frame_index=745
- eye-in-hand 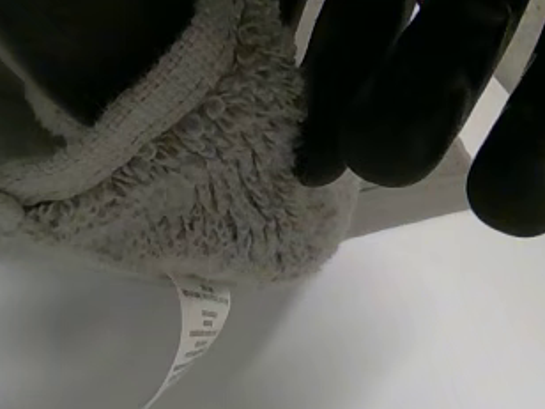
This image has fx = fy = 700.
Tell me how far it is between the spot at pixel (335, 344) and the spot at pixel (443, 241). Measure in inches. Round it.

about 5 inches

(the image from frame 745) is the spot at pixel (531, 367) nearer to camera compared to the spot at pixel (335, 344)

no

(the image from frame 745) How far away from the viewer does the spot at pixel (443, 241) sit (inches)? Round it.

about 15 inches

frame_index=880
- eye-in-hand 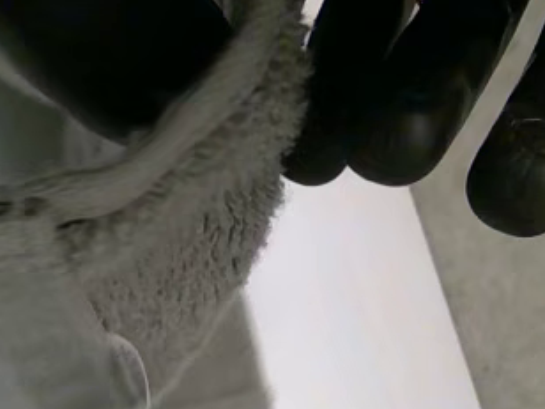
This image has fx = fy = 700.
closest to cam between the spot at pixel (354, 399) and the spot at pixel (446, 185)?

the spot at pixel (354, 399)

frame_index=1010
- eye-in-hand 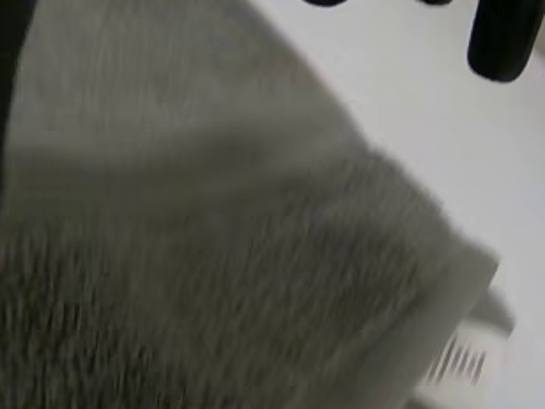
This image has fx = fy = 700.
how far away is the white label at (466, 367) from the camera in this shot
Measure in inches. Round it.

about 9 inches

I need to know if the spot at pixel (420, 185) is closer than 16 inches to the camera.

yes

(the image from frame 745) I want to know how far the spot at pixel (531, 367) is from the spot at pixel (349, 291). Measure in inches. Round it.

about 5 inches

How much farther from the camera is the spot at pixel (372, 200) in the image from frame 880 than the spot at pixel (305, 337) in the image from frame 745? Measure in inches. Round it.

16 inches

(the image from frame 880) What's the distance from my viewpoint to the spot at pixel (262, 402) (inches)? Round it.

about 17 inches

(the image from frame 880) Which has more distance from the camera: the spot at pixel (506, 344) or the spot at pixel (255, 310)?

the spot at pixel (506, 344)

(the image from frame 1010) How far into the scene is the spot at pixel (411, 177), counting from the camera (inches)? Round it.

about 12 inches

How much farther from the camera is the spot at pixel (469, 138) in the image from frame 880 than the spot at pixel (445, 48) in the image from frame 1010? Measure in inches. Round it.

9 inches

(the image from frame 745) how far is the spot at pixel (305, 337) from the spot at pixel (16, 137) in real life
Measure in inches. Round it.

about 5 inches

